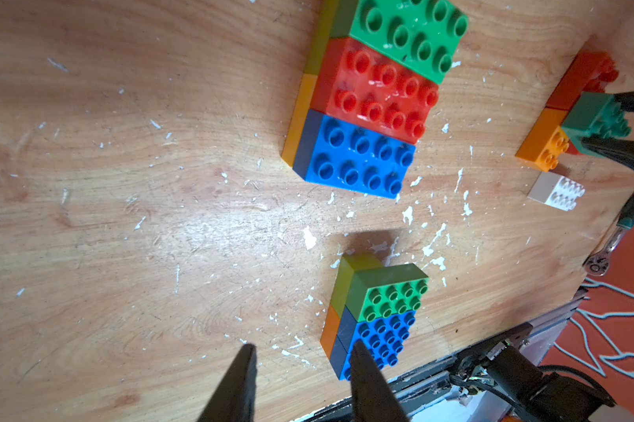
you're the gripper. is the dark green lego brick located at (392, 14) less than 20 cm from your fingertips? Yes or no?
Yes

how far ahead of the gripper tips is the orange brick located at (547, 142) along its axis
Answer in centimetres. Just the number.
18.5

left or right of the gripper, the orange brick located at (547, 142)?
right

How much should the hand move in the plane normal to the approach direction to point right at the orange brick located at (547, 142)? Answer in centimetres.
22.9 right, then 2.8 up

